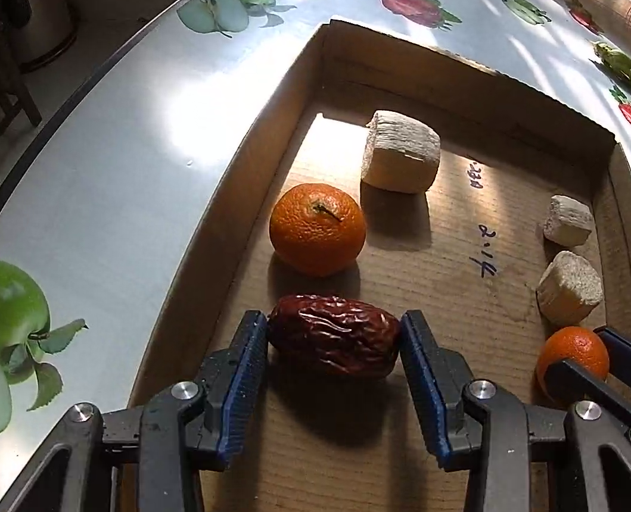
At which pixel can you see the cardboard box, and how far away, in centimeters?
(459,65), 17.1 centimeters

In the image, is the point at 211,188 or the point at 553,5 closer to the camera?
the point at 211,188

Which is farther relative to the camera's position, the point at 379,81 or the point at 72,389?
the point at 379,81

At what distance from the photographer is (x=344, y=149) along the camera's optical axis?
0.579ft

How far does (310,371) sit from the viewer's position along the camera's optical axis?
0.118 m

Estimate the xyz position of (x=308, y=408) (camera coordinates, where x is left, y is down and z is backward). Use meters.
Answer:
(0.003, 0.055, -0.125)

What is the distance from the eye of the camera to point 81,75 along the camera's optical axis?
117.8cm

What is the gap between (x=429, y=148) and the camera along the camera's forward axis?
0.473ft

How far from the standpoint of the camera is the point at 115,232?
139mm

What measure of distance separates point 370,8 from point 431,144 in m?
0.190

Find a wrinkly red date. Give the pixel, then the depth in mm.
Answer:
[334,343], 113 mm

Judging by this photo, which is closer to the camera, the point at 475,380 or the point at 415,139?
the point at 475,380

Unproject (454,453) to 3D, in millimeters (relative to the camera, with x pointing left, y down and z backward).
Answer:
(-28, 42, -65)

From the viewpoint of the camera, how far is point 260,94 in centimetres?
18.8

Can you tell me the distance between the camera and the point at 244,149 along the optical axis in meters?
0.129

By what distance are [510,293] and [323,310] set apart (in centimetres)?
9.4

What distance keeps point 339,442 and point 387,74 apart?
186mm

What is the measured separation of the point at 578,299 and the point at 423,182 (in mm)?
88

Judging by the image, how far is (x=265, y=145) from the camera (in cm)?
14.6
